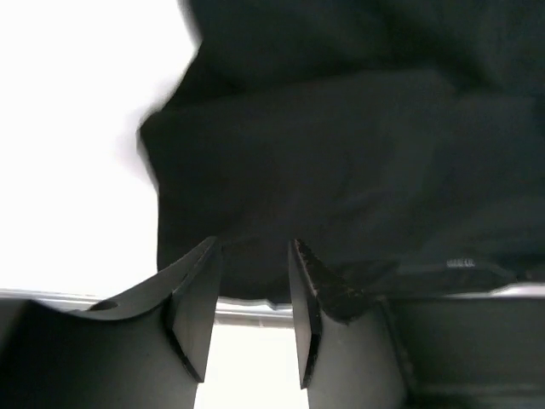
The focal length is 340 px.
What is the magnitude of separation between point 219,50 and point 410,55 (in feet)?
0.42

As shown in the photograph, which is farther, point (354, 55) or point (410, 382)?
point (354, 55)

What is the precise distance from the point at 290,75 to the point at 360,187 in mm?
112

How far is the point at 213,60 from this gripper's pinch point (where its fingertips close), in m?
0.13

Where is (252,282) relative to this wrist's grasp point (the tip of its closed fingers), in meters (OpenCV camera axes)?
(-0.008, 0.056, 0.177)

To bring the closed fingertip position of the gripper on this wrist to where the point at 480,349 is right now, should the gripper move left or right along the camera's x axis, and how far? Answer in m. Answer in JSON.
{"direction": "right", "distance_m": 0.026}

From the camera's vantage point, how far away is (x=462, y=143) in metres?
0.28

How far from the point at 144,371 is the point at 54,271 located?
275mm

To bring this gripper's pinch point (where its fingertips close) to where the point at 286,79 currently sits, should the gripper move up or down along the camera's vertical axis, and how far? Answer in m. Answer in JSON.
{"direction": "up", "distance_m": 0.103}

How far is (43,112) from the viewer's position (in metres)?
0.21

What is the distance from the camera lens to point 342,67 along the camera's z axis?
223mm

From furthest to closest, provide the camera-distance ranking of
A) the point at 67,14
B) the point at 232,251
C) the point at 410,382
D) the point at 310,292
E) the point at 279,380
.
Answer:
the point at 279,380 → the point at 232,251 → the point at 67,14 → the point at 310,292 → the point at 410,382

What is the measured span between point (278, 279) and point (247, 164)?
0.424ft

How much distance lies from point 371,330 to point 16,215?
288mm

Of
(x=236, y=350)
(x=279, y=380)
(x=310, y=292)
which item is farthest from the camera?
(x=279, y=380)

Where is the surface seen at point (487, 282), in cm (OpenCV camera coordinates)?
(24.9, 8.4, 37.3)

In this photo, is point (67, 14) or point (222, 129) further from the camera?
point (222, 129)

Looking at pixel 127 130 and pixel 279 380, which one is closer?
pixel 127 130

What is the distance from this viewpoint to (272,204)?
280 millimetres

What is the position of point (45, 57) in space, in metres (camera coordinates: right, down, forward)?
(-0.128, -0.087, 0.192)

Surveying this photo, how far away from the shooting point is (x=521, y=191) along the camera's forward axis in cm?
32.1

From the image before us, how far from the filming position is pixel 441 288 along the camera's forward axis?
37.2 centimetres

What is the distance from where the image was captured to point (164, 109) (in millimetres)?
222

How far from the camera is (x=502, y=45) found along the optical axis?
235 millimetres

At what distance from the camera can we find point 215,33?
20.1 cm

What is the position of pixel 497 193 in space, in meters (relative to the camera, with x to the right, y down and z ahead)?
(0.224, -0.013, 0.319)

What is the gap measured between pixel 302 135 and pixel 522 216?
25.3 centimetres
